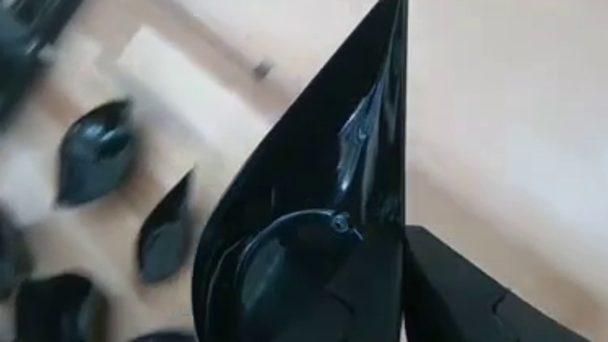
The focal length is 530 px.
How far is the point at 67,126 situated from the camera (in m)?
0.53

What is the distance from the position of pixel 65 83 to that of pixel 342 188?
20.04 inches

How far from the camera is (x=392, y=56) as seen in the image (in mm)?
110

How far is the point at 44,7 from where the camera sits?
22.51 inches

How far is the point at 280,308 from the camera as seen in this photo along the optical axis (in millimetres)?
116

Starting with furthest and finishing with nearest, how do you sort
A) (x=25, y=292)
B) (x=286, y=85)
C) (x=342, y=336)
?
(x=25, y=292)
(x=286, y=85)
(x=342, y=336)

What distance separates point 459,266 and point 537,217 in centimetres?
24.7

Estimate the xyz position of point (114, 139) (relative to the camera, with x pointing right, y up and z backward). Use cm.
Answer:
(-15.6, 2.7, -45.0)

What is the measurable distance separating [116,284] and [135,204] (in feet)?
0.22

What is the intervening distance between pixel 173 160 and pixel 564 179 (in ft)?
1.00

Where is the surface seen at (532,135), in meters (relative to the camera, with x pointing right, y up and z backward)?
(0.142, 0.022, -0.314)

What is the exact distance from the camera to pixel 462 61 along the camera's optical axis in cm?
34.8

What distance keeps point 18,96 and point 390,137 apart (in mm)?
565

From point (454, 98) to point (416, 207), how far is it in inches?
3.04

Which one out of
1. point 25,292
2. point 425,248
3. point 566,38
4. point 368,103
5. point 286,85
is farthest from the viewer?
point 25,292

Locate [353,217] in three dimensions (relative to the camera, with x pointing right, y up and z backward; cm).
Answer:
(1.1, -1.0, -11.2)

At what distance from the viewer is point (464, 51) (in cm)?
34.8

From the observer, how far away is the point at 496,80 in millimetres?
333

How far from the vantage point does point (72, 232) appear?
490mm

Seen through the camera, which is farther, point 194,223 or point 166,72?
point 166,72

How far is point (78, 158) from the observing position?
0.46 m

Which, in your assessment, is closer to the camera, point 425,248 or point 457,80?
point 425,248

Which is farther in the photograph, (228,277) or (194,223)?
(194,223)
